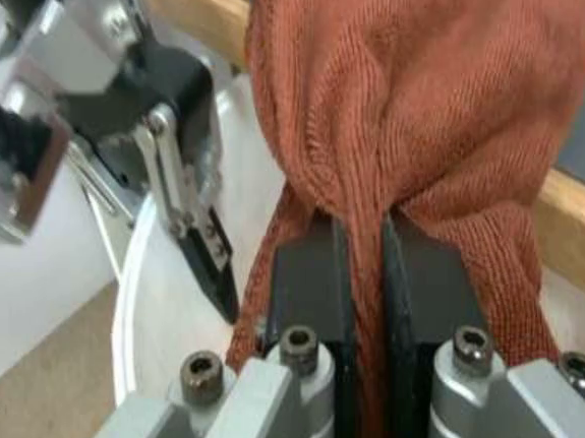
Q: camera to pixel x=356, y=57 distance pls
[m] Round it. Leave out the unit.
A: 0.14
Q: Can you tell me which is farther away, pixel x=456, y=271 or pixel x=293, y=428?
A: pixel x=456, y=271
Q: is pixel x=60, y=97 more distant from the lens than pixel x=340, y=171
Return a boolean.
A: true
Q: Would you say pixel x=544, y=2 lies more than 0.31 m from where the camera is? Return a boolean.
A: false
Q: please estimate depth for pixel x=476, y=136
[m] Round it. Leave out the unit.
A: 0.14
